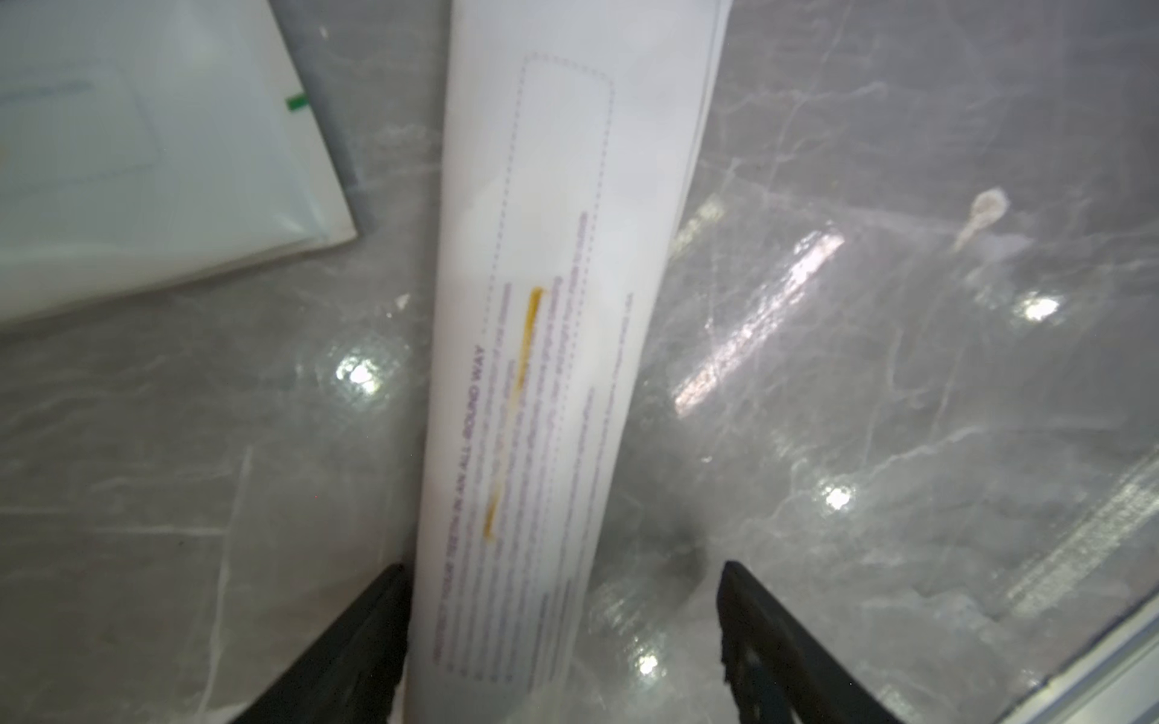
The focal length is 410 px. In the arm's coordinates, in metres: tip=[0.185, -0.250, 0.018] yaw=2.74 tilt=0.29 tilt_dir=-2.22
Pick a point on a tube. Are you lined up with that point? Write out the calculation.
Tube: pixel (577, 84)
Going straight down, the gripper lands at: (568, 584)
Gap right in the image ≈ 0.001 m
Gap up in the image ≈ 0.098 m
Image right, in the arm's axes = (cos(yaw), sin(yaw)) = (cos(2.74), sin(2.74)) = (-0.920, 0.391)
Image up, in the arm's axes = (-sin(yaw), cos(yaw)) = (-0.391, -0.920)
Move = gap right * image right + gap up * image up = 0.001 * (-0.920, 0.391) + 0.098 * (-0.391, -0.920) = (-0.039, -0.090) m
Goal = tip + move = (0.185, -0.250) + (-0.039, -0.090) = (0.146, -0.340) m
Distance to move = sqrt((-0.039)^2 + (-0.090)^2) = 0.098 m
Lined up (within 0.02 m)? 0.098 >= 0.02, so no
